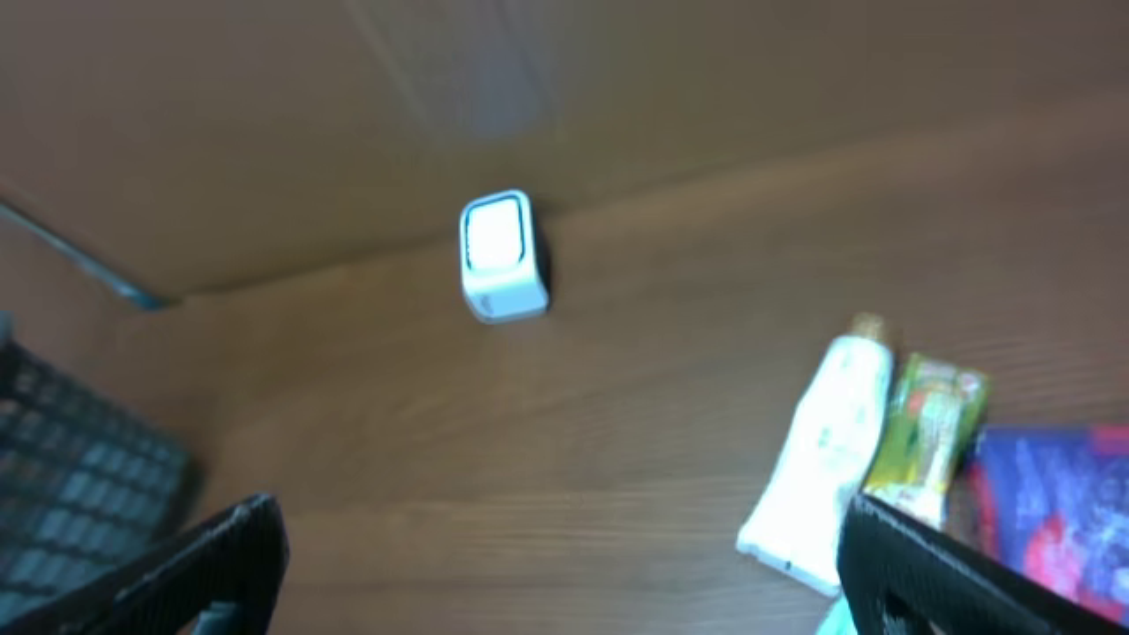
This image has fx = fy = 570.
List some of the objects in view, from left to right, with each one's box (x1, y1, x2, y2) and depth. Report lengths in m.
dark plastic basket: [0, 314, 198, 626]; 0.568 m
white plastic box: [460, 189, 550, 323]; 0.639 m
white tube: [736, 314, 894, 596]; 0.437 m
green yellow packet: [863, 353, 990, 527]; 0.412 m
purple plastic packet: [972, 425, 1129, 624]; 0.348 m

